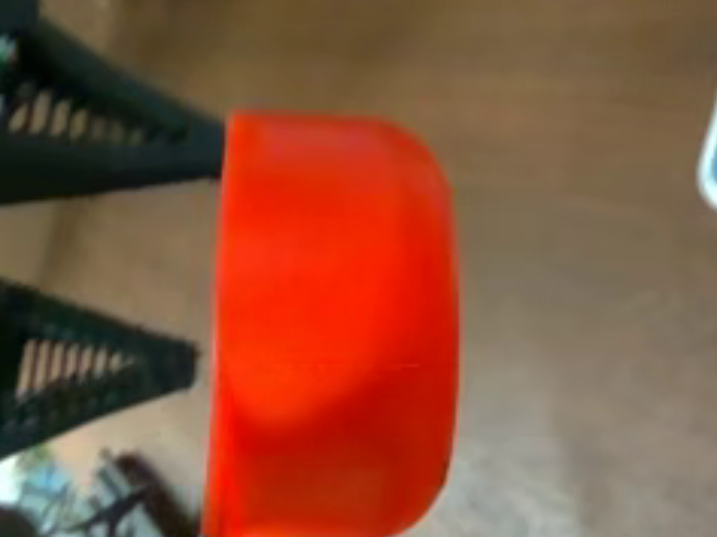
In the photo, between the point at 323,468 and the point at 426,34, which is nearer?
the point at 323,468

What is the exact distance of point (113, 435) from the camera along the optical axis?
2.194ft

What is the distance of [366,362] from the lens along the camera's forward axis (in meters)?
0.10

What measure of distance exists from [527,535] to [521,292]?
86mm

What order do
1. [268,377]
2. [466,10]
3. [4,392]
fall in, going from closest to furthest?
1. [268,377]
2. [4,392]
3. [466,10]

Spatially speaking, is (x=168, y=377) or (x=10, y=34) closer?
(x=10, y=34)

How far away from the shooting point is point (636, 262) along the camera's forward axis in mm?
332

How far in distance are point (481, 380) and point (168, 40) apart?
1.638 ft

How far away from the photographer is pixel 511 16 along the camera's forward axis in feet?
1.36

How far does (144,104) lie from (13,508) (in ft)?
0.81

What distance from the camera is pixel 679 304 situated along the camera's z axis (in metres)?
0.32

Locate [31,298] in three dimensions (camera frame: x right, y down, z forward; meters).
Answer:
(-0.108, 0.010, 0.316)

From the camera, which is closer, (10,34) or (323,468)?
(323,468)

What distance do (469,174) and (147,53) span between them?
481 mm

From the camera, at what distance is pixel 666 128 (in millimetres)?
334

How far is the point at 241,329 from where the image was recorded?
0.09m

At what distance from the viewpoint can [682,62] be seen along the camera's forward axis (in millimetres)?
336

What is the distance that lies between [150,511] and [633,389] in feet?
1.05

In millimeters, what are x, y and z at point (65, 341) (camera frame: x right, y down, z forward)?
(-95, 24, 311)

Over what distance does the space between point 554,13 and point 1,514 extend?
0.30 m

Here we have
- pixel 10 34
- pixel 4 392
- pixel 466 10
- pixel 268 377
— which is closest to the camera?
pixel 268 377

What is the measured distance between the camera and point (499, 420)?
366mm

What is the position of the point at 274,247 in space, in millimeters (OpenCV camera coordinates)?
(-8, -2, 95)
